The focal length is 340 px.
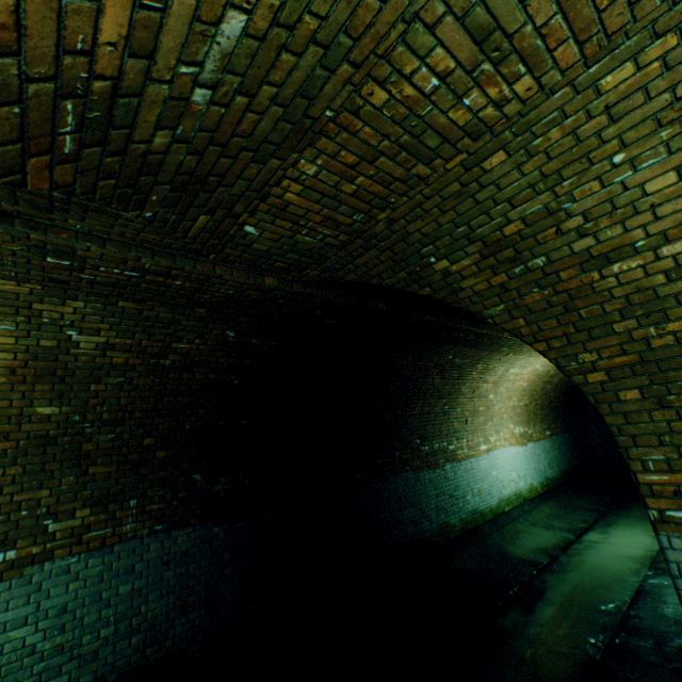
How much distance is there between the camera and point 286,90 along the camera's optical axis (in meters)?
1.51

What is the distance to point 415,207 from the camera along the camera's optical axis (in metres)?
2.50

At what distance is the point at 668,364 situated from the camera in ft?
8.26

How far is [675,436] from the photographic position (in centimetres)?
255

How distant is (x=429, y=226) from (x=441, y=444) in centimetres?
713

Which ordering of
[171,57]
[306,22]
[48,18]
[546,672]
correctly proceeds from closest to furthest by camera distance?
[48,18] → [171,57] → [306,22] → [546,672]

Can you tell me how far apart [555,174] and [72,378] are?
477 centimetres

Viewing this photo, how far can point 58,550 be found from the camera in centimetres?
373

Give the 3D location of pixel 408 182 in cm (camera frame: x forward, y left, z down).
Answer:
(229, -45, -106)

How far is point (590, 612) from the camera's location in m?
5.68

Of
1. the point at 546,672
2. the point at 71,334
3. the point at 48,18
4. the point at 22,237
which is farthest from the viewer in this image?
the point at 546,672

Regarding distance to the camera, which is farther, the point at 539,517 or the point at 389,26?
the point at 539,517

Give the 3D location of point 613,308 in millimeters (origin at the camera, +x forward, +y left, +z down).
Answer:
(2586, -2065, -246)

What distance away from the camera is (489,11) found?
1.38 metres

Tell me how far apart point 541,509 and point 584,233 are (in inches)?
433

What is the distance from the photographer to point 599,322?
2.69 meters

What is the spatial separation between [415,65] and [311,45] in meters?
0.50

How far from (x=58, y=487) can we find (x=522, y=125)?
5.41m

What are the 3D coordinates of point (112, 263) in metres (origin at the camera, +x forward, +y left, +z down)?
(2.60, 1.74, -0.59)

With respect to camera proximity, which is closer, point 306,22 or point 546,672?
point 306,22

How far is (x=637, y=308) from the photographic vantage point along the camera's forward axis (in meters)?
2.50

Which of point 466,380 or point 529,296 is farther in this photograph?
point 466,380

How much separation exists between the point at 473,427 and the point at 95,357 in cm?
907
